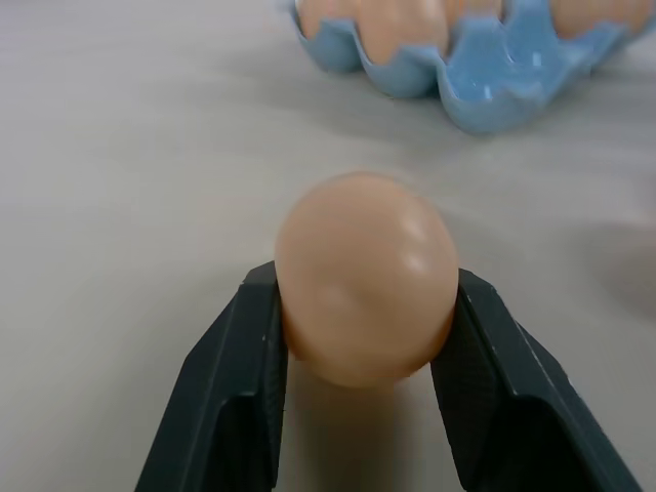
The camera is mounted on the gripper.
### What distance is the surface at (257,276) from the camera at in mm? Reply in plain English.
81 mm from the camera.

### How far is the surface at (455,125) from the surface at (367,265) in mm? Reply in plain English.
approx 146 mm

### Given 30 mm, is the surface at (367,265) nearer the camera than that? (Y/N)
N

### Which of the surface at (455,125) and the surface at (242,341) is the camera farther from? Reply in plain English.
It would be the surface at (455,125).

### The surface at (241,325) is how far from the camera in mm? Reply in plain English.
Estimated at 68 mm.

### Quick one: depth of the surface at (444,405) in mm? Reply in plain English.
Looks like 78 mm.

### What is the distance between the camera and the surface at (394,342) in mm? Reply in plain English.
Estimated at 71 mm.

